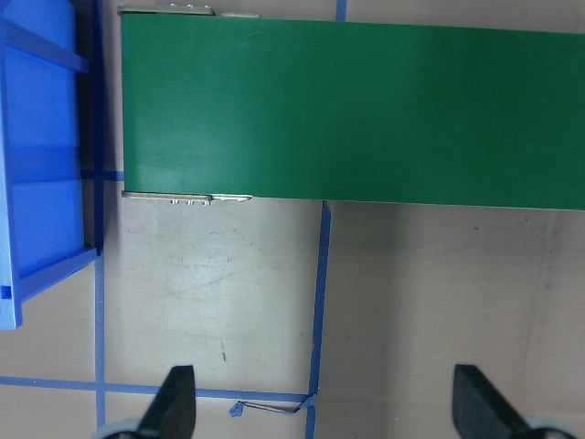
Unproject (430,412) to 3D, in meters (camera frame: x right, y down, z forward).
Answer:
(0.154, 0.219, 0.484)

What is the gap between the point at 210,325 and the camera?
1.533 ft

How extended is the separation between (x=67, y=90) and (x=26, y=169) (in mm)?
100

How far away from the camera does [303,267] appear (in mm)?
458

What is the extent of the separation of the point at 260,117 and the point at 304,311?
0.710 feet

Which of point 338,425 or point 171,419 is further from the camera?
point 338,425

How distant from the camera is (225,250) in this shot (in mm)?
454

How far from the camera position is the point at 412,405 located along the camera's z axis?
0.483m

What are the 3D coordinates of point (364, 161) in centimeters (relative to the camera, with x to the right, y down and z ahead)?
(6.1, -5.3, 37.3)

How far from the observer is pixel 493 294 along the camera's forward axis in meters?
0.463

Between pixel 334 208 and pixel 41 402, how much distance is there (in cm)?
39.7

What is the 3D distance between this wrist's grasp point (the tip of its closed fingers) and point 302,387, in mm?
344

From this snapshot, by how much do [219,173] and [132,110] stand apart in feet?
0.297

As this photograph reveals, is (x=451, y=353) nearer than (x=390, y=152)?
No

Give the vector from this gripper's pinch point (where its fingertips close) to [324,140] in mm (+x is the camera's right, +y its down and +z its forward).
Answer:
(13, -128, 210)

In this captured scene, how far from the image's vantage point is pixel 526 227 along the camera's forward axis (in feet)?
1.483

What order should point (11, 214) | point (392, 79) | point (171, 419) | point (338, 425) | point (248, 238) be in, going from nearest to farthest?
point (171, 419), point (11, 214), point (392, 79), point (248, 238), point (338, 425)

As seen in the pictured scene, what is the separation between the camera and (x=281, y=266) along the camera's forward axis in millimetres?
457

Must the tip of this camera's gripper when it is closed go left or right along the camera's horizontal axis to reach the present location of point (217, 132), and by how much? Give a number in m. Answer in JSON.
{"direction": "left", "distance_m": 0.080}

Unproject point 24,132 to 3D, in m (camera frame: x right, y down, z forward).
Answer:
(-0.214, -0.071, 0.335)

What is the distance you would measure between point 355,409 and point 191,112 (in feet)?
1.200

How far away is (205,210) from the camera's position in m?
0.448

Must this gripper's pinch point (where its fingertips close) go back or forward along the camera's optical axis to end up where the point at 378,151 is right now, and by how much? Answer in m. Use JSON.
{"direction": "forward", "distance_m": 0.211}

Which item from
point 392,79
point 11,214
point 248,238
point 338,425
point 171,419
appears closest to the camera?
point 171,419

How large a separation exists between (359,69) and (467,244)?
0.222 metres

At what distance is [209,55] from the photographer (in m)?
0.358

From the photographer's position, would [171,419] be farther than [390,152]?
No
